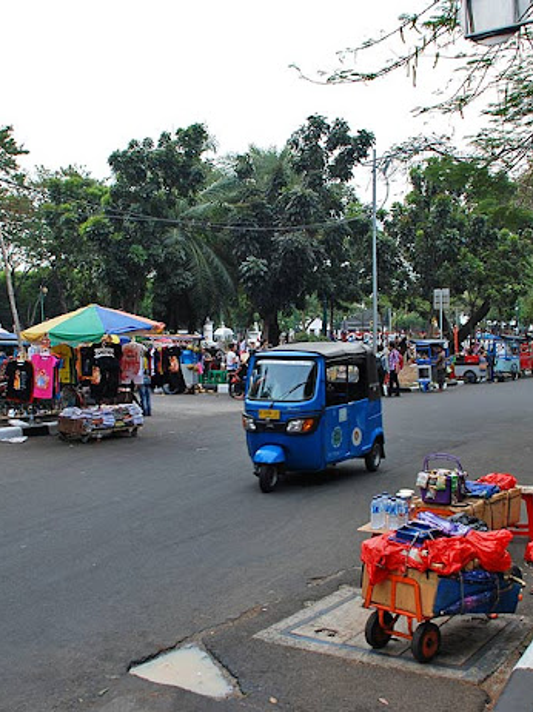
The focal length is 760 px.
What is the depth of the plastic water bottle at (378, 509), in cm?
647.3
